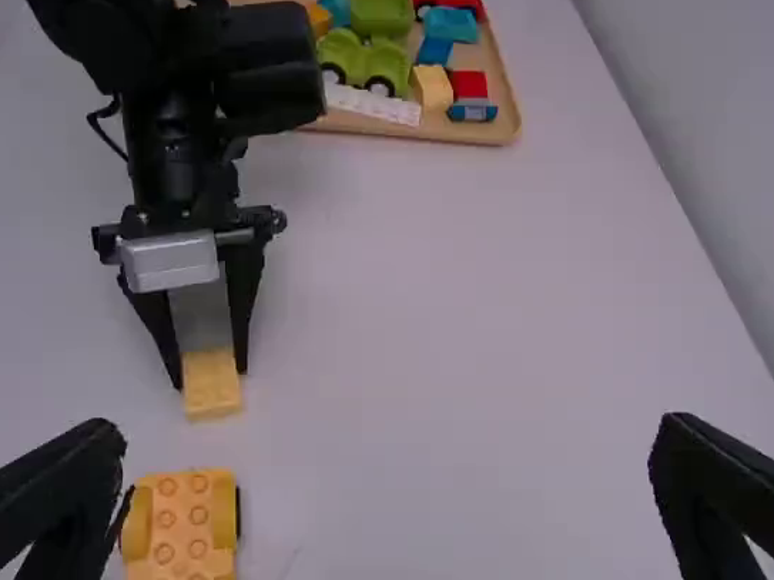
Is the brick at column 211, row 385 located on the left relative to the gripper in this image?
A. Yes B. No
A
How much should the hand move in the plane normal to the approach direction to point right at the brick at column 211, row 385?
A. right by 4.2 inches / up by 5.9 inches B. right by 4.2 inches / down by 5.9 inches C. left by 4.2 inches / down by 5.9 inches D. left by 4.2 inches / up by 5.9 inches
C
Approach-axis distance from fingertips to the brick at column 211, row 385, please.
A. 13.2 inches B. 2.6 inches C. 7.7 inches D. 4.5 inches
C
